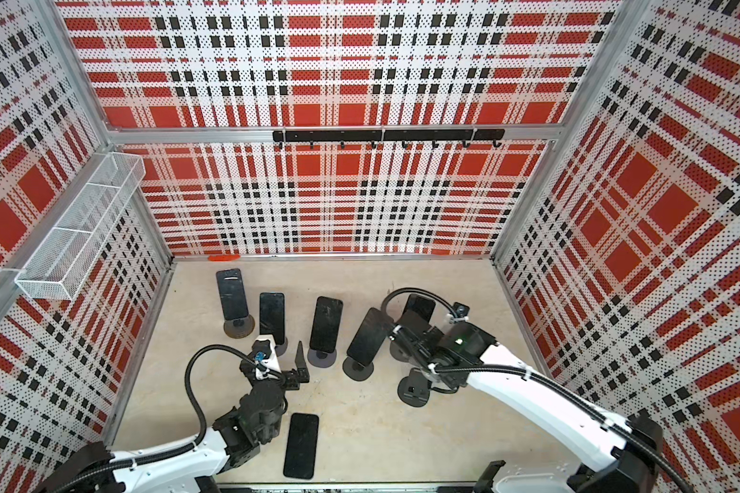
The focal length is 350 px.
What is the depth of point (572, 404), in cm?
44.1
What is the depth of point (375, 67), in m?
0.806
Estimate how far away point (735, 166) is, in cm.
55.6
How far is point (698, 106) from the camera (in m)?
0.608
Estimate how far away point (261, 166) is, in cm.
101.2
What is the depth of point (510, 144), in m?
0.959
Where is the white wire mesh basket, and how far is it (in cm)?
(58, 270), 69.4 cm
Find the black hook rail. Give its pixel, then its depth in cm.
(372, 135), 89.6 cm
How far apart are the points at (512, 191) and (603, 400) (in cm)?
62.1
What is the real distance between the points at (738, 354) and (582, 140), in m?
0.578
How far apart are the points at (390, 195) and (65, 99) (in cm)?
87.2
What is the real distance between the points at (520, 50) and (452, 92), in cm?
15.5
